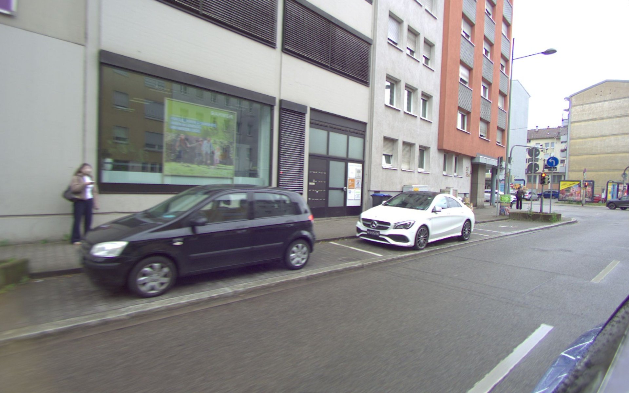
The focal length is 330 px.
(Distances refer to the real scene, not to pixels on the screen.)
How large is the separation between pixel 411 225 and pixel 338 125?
20.2 feet

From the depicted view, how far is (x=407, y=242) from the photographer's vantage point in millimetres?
7910

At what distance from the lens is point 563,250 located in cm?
853

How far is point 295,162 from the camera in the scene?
11.4 metres

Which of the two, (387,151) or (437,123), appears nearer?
(387,151)

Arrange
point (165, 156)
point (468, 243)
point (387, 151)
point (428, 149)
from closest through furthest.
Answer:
point (165, 156) → point (468, 243) → point (387, 151) → point (428, 149)

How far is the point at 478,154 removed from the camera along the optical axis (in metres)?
22.1

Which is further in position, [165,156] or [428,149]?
[428,149]

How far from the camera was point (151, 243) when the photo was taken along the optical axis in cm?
430

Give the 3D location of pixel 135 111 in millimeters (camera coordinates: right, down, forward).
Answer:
(-6587, -2957, 12275)

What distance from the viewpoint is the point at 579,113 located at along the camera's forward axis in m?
57.4

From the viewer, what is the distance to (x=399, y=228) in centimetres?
793

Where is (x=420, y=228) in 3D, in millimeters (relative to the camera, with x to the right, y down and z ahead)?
(2740, 864, 8103)

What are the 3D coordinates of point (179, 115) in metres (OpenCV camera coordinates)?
(-3.46, -1.97, 8.62)

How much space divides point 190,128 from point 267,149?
2.67m

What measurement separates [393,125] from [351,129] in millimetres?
2907

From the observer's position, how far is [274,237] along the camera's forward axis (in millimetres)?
5336

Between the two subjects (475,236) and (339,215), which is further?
(339,215)

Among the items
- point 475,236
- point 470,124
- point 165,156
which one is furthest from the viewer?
point 470,124

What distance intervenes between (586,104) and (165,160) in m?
72.0

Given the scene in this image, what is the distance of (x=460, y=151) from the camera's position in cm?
2048

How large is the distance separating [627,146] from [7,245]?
72.9 meters

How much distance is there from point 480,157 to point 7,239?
23687mm
